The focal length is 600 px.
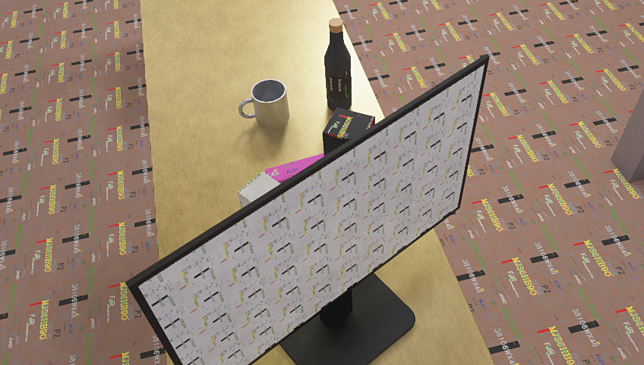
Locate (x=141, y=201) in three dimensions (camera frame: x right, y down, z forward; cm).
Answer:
(-63.4, 6.8, 211.1)

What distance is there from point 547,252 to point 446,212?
975 millimetres

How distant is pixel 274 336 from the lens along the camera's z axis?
2.994 feet

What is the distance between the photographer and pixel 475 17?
268.5cm

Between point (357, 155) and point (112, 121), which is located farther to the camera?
point (112, 121)

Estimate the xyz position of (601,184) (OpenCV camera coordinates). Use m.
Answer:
(0.950, 0.006, 2.046)

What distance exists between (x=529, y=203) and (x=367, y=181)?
1.356 m

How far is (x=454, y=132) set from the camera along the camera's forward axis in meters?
0.895

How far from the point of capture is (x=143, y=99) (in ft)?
8.060

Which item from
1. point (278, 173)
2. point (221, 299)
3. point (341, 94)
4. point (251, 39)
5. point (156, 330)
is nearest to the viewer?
point (156, 330)

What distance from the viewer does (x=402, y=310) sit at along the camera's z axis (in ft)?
3.520

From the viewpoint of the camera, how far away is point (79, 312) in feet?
6.050

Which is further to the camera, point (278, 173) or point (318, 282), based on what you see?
point (278, 173)

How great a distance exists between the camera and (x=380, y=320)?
1063mm

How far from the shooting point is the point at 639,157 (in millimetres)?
1948

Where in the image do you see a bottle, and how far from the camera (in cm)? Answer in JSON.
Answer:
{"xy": [338, 68], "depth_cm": 132.4}

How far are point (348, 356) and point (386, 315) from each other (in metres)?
0.102

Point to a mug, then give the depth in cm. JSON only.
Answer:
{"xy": [268, 110], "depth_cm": 135.7}

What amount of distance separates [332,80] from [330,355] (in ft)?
2.029

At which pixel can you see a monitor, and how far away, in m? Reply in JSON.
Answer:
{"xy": [320, 245], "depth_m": 0.835}
